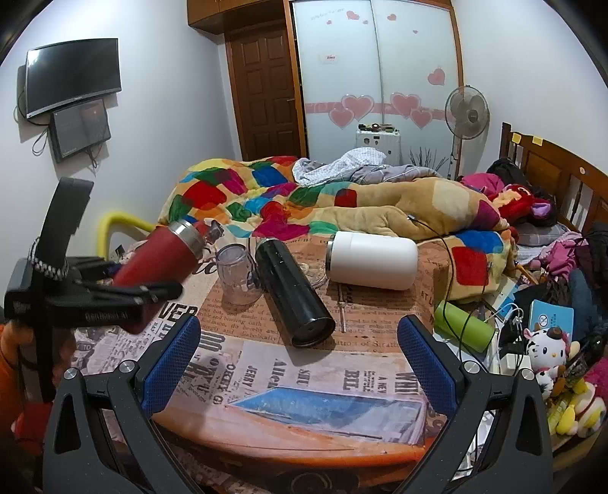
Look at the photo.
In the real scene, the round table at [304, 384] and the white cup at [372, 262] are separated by 19.2 centimetres, point to point.
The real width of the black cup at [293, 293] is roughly 5.9 centimetres.
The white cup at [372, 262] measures 8.0 centimetres across.
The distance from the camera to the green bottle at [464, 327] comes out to 39.3 centimetres.
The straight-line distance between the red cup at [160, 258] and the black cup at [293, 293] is 17.6 centimetres.
